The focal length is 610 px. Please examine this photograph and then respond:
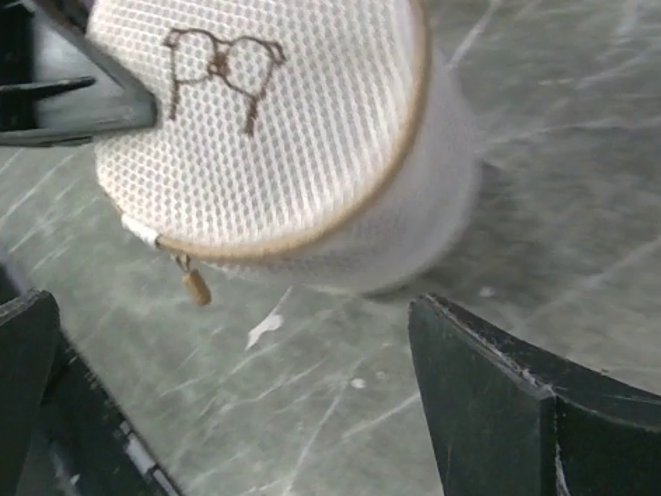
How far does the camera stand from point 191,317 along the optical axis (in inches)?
18.25

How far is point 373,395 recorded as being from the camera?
1.232ft

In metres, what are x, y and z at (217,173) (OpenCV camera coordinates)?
(-0.046, -0.030, 0.243)

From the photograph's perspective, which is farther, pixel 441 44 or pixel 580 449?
pixel 441 44

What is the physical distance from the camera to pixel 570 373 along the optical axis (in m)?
0.096

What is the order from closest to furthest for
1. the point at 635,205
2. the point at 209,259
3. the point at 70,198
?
1. the point at 209,259
2. the point at 635,205
3. the point at 70,198

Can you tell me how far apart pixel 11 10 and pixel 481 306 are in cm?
29.5

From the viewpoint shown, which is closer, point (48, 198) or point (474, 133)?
point (474, 133)

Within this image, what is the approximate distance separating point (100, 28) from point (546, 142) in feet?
0.886

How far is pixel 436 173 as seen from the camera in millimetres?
262

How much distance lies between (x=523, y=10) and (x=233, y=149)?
0.289 meters

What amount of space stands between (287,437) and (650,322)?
0.214 meters

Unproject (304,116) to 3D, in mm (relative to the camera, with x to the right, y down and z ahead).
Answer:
(-10, -49, 229)

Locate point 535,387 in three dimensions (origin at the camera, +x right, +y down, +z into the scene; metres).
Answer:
(0.028, 0.019, 0.088)

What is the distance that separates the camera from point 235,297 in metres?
0.452

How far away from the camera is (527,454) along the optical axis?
0.294ft

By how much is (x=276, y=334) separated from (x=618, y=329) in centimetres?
20.6

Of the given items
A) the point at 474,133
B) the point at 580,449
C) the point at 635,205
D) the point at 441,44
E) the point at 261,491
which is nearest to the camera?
the point at 580,449

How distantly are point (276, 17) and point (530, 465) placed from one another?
0.191 metres

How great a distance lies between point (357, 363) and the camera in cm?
38.8

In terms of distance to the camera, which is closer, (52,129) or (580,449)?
(580,449)

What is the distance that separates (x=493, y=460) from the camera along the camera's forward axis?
102 millimetres

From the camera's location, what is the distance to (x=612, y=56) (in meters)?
0.393
